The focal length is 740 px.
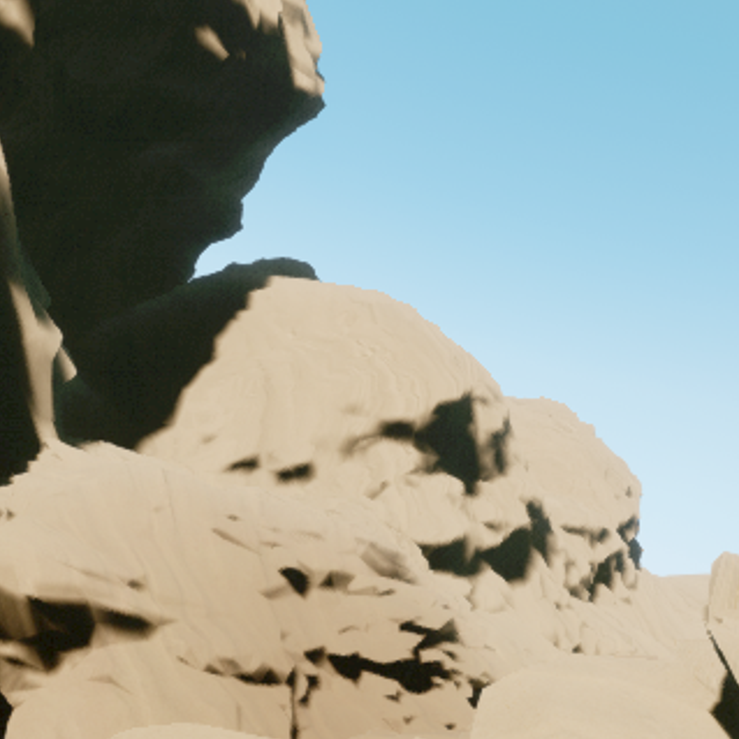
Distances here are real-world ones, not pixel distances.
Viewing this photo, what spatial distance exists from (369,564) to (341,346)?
451 inches

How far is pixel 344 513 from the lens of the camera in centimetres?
2367

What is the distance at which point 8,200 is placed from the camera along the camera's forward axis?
19739 millimetres

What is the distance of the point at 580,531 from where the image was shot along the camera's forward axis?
45.7 meters

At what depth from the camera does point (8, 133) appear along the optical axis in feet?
77.8

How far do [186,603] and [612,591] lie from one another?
124 feet

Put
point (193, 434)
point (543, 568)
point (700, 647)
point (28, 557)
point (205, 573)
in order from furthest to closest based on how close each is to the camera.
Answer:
point (543, 568)
point (193, 434)
point (205, 573)
point (28, 557)
point (700, 647)

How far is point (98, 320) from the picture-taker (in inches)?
1221

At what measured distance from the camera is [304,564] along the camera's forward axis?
1939 centimetres

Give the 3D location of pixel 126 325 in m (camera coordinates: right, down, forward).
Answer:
(-9.85, -1.87, 29.25)

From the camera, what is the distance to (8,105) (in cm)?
2135

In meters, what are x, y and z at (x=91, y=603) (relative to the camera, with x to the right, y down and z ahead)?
(-4.77, 3.93, 12.79)

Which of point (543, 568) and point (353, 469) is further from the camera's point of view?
point (543, 568)

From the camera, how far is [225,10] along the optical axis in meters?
32.5

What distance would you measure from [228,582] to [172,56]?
2214 cm

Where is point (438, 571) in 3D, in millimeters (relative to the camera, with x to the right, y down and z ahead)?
(2512, 7434, 28945)

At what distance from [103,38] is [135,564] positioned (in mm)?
20141

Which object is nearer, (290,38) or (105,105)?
(105,105)

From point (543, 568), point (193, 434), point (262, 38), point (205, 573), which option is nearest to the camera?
point (205, 573)

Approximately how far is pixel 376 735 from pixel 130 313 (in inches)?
835

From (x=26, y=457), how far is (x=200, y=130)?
767 inches

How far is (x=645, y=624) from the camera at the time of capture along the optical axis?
47.5 meters
